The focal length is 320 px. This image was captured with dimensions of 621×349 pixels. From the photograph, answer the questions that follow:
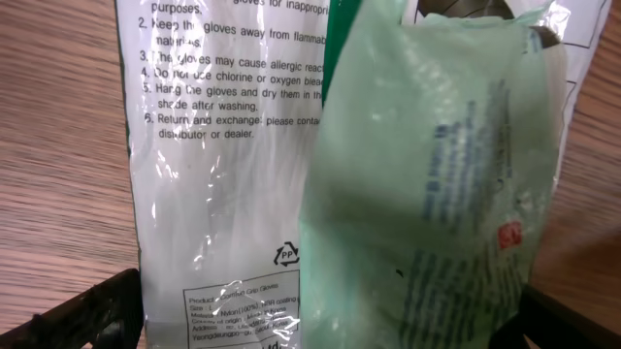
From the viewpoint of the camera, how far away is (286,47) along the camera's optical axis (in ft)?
0.285

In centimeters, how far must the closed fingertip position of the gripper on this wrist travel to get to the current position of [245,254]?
2.2

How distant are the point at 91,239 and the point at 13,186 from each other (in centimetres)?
2.6

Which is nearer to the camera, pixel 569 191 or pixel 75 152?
pixel 75 152

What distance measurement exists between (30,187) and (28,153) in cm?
1.1

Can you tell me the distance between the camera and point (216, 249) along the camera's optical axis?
94 millimetres

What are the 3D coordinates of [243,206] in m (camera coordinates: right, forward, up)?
(-0.021, 0.095, -0.009)

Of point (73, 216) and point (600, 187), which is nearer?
point (73, 216)

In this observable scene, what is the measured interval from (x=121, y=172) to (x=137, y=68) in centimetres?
3.3

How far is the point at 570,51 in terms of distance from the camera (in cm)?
10.0

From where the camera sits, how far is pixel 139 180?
3.50 inches

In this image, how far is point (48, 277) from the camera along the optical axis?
102 mm

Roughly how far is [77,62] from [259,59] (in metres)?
0.051

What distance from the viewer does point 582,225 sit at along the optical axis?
12.2 centimetres

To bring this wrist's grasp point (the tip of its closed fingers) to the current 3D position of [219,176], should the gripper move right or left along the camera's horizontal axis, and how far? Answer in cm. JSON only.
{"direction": "left", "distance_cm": 2.6}

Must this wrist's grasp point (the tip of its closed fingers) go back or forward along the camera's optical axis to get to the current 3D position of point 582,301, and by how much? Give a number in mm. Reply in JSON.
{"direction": "forward", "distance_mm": 38}

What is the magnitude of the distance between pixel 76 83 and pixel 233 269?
2.75 inches

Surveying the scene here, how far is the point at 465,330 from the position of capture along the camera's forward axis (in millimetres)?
81

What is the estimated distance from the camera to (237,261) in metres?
0.096

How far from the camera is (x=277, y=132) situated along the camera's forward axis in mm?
93

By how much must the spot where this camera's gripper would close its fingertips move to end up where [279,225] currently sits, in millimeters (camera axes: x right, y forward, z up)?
(-9, 3, 18)

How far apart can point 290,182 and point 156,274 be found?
0.048 meters

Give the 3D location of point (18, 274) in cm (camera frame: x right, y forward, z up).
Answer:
(-9.5, 10.1, -3.2)

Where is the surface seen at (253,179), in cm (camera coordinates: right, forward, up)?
(-1.7, 9.4, -0.1)

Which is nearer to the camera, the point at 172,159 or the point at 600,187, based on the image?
the point at 172,159
